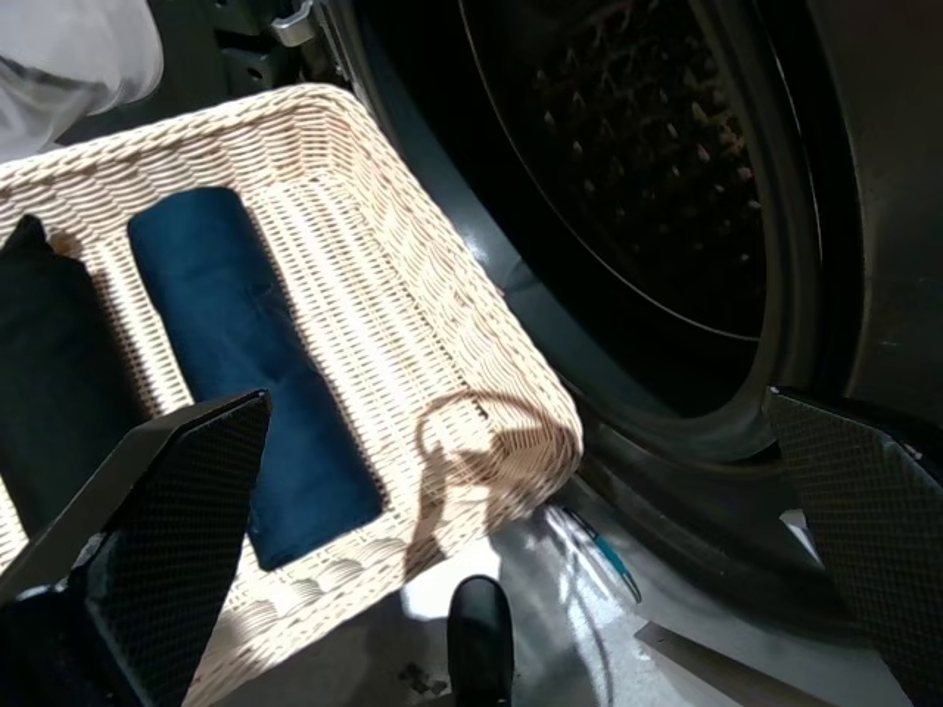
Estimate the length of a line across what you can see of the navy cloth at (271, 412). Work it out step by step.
True size ≈ 24.4 cm
Edges: (180, 194), (325, 542)
Size in pixels = √((325 − 180)² + (542 − 194)²) = 377 px
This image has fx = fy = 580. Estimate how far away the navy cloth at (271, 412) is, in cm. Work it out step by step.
Distance = focal length × true size / size in pixels = 580 × 24.4 / 377 = 37.5 cm
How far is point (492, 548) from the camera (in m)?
0.64
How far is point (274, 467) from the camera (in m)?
0.34
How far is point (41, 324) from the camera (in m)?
0.33
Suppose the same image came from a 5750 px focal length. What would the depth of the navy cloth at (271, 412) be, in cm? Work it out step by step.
Distance = focal length × true size / size in pixels = 5750 × 24.4 / 377 = 372.1 cm
